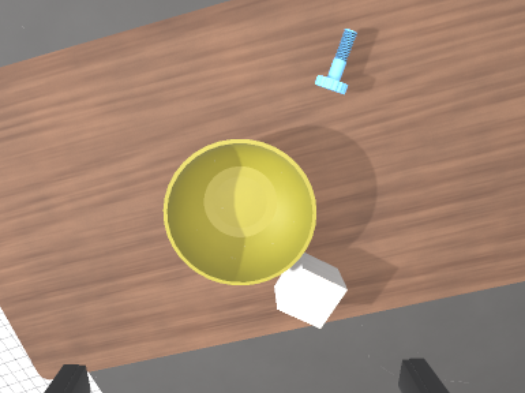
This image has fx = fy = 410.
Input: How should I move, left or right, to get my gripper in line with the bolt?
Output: right
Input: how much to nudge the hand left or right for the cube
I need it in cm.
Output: 5.6 cm right
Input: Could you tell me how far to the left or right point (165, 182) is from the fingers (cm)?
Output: 6.5 cm left
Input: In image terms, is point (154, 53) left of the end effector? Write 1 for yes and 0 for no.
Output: 1
